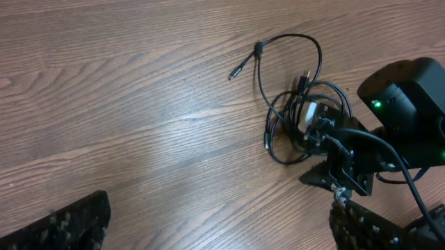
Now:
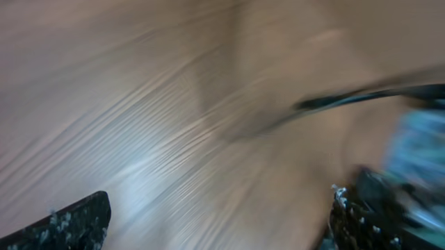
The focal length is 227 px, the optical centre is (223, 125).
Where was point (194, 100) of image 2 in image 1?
[286, 67]
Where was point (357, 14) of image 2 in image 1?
out of view
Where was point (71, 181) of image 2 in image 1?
[155, 105]
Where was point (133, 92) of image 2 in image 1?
[231, 39]
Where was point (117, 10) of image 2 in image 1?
out of view
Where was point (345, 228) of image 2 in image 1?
on the gripper
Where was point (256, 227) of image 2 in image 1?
[303, 215]
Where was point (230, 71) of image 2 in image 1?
[334, 48]
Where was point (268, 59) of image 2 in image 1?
[381, 48]
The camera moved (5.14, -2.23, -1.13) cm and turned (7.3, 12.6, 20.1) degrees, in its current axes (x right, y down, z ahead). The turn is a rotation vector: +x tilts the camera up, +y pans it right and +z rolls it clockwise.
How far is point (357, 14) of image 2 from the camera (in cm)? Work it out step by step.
Same point in image 1: out of view, so can't triangulate
Depth by eye ≈ 80.5 cm
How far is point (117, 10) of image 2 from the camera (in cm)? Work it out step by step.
Same point in image 1: out of view, so can't triangulate
Depth by eye ≈ 48.2 cm
